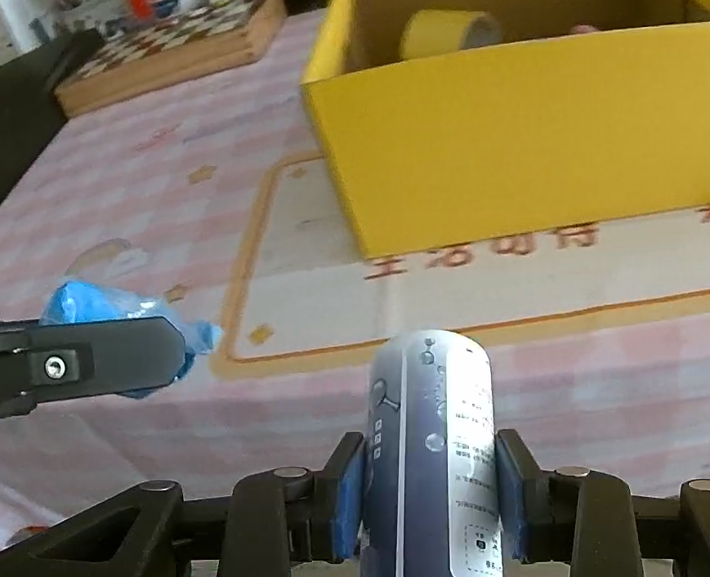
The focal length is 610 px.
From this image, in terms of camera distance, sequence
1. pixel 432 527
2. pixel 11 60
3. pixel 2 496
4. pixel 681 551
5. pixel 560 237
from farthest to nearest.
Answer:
pixel 11 60 > pixel 2 496 > pixel 560 237 > pixel 432 527 > pixel 681 551

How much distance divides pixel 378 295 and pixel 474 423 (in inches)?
8.47

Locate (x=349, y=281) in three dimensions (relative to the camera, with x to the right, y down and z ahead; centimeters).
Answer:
(-0.3, -0.4, 35.5)

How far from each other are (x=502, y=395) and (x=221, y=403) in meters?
0.15

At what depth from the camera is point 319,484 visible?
0.334 feet

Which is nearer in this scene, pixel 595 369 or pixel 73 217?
pixel 595 369

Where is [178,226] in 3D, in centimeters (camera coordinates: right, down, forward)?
(-13.5, -4.7, 45.2)

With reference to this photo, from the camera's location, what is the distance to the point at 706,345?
25.5 cm

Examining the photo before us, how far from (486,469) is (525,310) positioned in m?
0.20

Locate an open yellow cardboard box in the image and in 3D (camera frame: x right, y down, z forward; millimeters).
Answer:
[545, 143], at (96, -75, 296)

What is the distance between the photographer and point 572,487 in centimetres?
9.3

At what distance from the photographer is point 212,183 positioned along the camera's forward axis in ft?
1.58

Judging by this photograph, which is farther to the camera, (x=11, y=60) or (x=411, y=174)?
(x=11, y=60)

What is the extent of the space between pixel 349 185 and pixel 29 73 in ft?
2.41

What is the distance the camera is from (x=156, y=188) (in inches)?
20.05

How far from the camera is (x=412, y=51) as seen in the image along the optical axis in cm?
38.5

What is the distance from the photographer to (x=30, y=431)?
1.242 feet

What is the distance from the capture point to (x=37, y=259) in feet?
1.61

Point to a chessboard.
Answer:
[177, 49]
